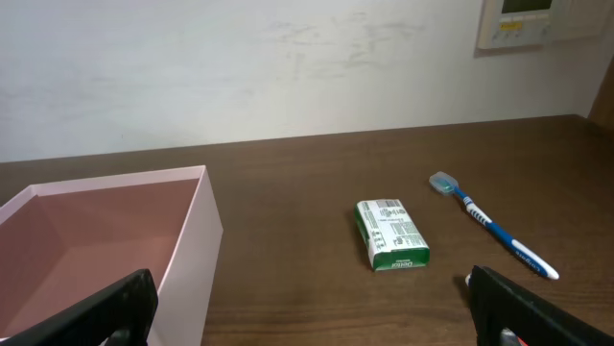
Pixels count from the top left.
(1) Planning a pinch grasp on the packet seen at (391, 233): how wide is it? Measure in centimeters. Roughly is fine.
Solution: Best guess: 6 cm.
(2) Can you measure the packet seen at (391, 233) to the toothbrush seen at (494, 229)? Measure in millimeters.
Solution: Around 120 mm.
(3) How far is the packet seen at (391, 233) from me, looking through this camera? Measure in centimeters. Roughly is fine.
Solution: I'd estimate 32 cm.
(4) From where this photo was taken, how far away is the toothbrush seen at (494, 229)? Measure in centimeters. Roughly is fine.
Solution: Maybe 34 cm.
